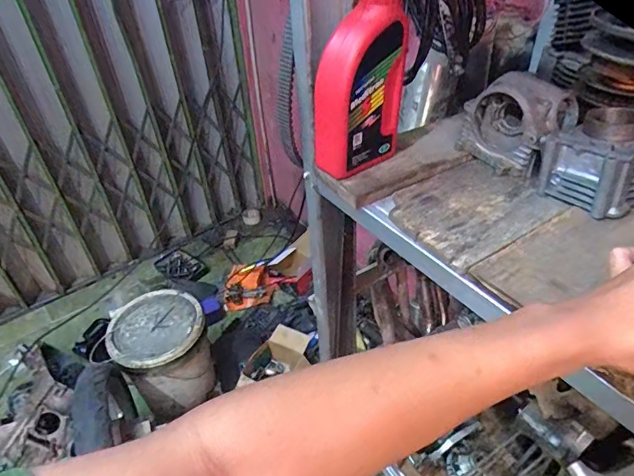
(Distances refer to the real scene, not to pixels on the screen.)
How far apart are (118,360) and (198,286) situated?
2.376 ft

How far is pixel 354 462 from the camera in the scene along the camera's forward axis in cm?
26.7

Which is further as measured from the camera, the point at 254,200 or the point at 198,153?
the point at 254,200

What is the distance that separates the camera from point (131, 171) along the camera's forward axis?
1859 mm

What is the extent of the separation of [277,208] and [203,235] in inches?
15.13

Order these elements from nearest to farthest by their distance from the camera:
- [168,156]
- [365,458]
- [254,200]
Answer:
[365,458] → [168,156] → [254,200]

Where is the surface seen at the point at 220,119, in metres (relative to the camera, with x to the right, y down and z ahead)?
(-0.405, -0.499, 1.867)

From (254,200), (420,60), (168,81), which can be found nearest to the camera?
(420,60)

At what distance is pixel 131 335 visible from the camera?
4.536 feet

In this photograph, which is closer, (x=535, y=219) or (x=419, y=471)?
(x=535, y=219)

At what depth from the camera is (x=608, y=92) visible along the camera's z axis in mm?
579

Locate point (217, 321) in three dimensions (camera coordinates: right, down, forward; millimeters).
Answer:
(-393, 330, 1750)

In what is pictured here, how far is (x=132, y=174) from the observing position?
1875 millimetres

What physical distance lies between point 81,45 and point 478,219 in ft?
3.404

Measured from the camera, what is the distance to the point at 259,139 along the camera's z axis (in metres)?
2.030

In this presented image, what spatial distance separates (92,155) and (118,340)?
0.866 meters

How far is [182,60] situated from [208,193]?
0.706 meters

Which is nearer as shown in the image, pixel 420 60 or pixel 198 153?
pixel 420 60

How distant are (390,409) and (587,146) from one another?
1.364 feet

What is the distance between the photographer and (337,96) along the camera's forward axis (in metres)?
0.511

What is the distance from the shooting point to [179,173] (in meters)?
1.947

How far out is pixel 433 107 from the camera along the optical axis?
0.877 meters

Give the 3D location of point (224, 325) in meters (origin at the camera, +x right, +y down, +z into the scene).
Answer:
(-0.358, 0.336, 1.717)
